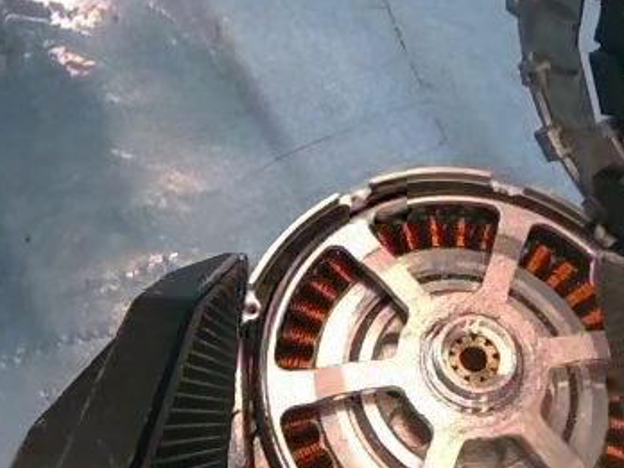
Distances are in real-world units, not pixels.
The distance separating point (x=431, y=280) and point (x=164, y=395) is roughly 10 cm.
The range from the camera to point (x=431, y=280) is 16 cm.
Measured from the camera, point (x=164, y=395) is 7 cm away.
The distance between the lens and point (x=619, y=2) is 12 cm.
The range from the camera to point (x=196, y=182) is 20 cm.
By my estimate, point (x=234, y=113) is 21 cm from the camera.
